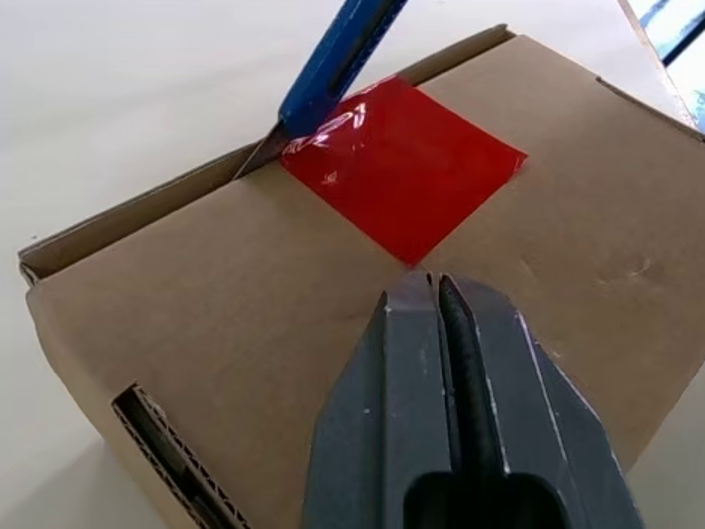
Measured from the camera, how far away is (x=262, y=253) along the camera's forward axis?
11.5 centimetres

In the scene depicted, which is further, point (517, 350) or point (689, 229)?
point (689, 229)

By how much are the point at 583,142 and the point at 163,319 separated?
109 millimetres

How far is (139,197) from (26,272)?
25 millimetres

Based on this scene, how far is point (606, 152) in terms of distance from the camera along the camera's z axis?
144 millimetres

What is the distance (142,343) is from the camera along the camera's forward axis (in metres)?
0.10

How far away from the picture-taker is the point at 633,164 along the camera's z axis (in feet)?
0.46

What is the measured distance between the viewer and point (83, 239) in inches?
4.51

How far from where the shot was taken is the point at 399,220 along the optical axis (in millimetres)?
124

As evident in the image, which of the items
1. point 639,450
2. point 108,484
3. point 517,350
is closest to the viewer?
point 517,350

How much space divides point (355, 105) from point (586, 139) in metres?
0.06

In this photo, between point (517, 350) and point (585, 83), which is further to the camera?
point (585, 83)

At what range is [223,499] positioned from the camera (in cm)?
8.5

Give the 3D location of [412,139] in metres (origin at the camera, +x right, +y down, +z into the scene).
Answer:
(0.014, -0.030, 0.140)

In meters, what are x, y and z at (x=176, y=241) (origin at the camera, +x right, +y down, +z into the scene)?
(-0.033, -0.004, 0.114)

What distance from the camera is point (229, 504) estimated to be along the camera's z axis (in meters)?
0.09

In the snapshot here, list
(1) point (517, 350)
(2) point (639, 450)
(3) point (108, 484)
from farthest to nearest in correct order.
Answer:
(3) point (108, 484) → (2) point (639, 450) → (1) point (517, 350)

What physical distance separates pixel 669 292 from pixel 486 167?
0.159 ft

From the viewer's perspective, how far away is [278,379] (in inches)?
3.85

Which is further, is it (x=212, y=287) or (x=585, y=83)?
(x=585, y=83)

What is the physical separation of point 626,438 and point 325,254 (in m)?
0.06

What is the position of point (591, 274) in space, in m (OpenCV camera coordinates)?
(0.049, 0.002, 0.119)

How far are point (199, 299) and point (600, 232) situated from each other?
85 millimetres
